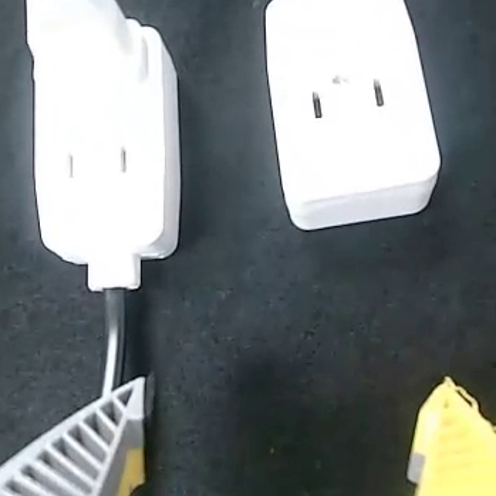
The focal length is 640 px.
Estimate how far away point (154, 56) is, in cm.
13.9
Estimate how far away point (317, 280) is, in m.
0.14
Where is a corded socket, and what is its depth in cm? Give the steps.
Position in the image: (105, 149)
Edges: (36, 156), (178, 156)
Size in pixels = 178 − 36 = 142 px
True size ≈ 3.1 cm
Depth = focal length × true size / size in pixels = 640 × 3.1 / 142 = 14.0 cm
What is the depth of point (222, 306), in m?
0.15
